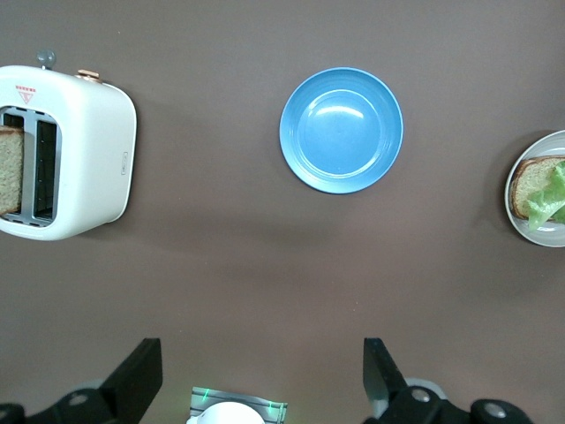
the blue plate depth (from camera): 57.1 cm
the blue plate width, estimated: 19.8 cm
